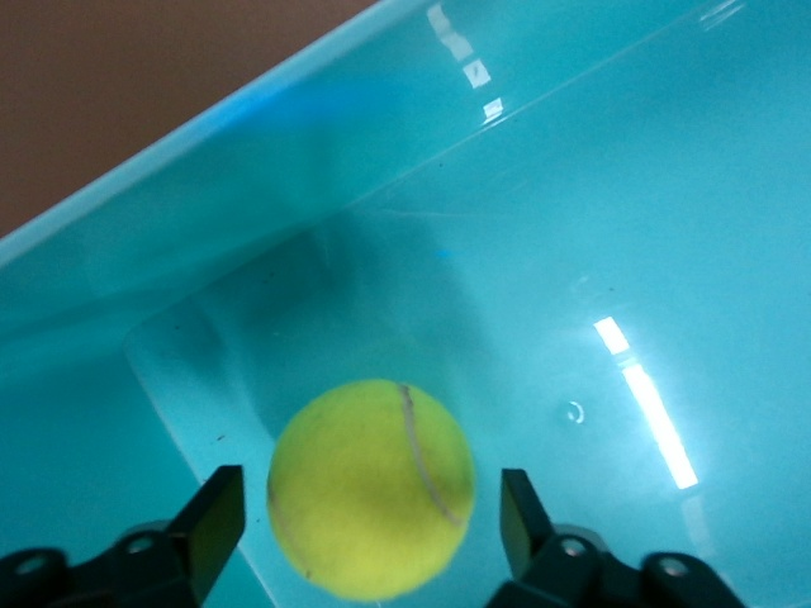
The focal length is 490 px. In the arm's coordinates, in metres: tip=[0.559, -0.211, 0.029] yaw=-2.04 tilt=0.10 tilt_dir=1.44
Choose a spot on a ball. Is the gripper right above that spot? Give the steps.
Ball: at (370, 487)
Going straight down, the gripper lands at: (376, 484)
Gap right in the image ≈ 0.003 m
Gap up in the image ≈ 0.014 m
Image right, in the arm's axes = (cos(yaw), sin(yaw)) = (cos(-2.04), sin(-2.04)) = (-0.452, -0.892)
Image up, in the arm's axes = (-sin(yaw), cos(yaw)) = (0.892, -0.452)
Move = gap right × image right + gap up × image up = 0.003 × (-0.452, -0.892) + 0.014 × (0.892, -0.452) = (0.011, -0.009) m
Goal = tip + move = (0.559, -0.211) + (0.011, -0.009) = (0.570, -0.220) m
Distance to move = √(0.011² + (-0.009)²) = 0.014 m
Lined up (within 0.02 m)? 0.014 < 0.02, so yes
